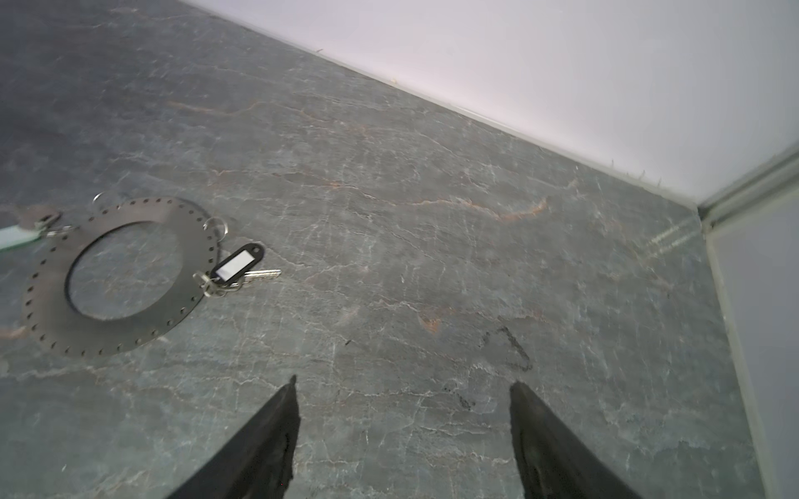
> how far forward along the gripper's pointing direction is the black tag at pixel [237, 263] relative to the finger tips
Around 16.1 cm
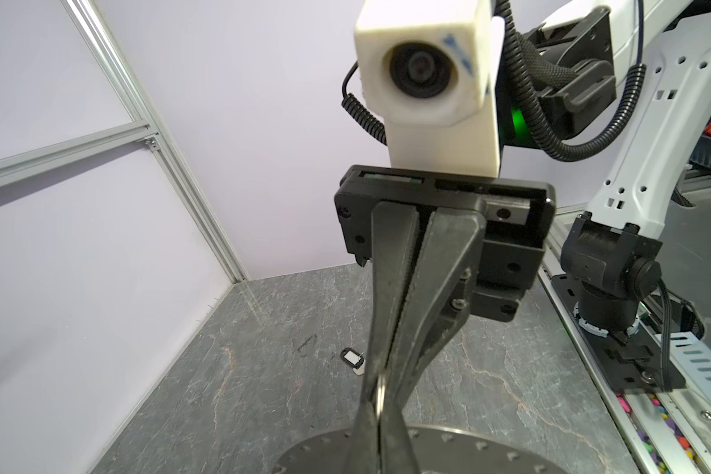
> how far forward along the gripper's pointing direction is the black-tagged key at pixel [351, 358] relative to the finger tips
Around 29.9 cm
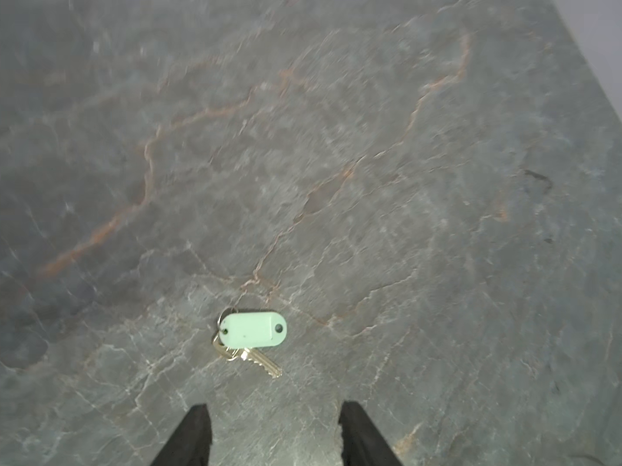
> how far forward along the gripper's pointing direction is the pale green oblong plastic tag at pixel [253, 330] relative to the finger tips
Around 10.0 cm
